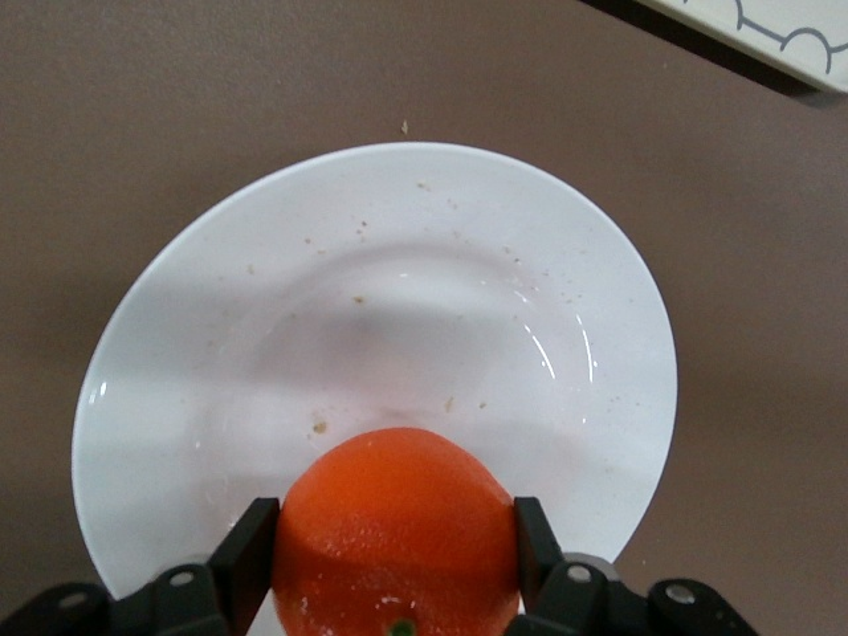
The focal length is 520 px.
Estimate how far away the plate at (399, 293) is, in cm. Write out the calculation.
Real size ~ 20.7 cm
Opposite edges: (84, 382), (672, 340)
Size in pixels = sqrt((672 - 84)**2 + (382 - 340)**2) = 589 px
Distance from the camera = focal length * real size / size in pixels = 520 * 20.7 / 589 = 18.3 cm
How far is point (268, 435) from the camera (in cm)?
20.0
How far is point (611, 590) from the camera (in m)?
0.109
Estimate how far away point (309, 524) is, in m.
0.136
